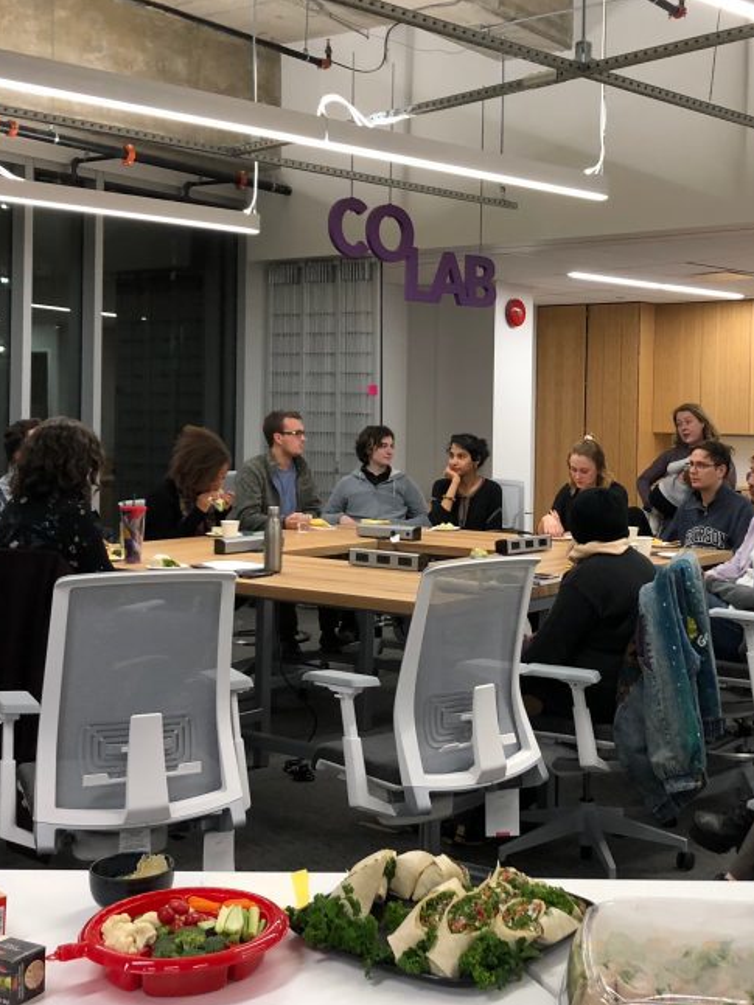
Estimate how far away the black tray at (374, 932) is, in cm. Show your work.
Edges: (288, 911), (561, 945)
True size ≈ 34.8 cm
Size in pixels = √((561 − 288)² + (945 − 911)²) = 275 px
Focal length ≈ 1280 px
Depth = focal length × true size / size in pixels = 1280 × 34.8 / 275 = 162.0 cm
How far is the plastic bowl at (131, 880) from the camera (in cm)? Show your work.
Edges: (89, 888), (172, 862)
True size ≈ 12.0 cm
Size in pixels = √((172 − 89)² + (888 − 862)²) = 87 px
Depth = focal length × true size / size in pixels = 1280 × 12.0 / 87 = 176.6 cm
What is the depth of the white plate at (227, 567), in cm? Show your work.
Edges: (199, 565), (263, 570)
True size ≈ 26.0 cm
Size in pixels = √((263 − 199)² + (570 − 565)²) = 64 px
Depth = focal length × true size / size in pixels = 1280 × 26.0 / 64 = 520.0 cm
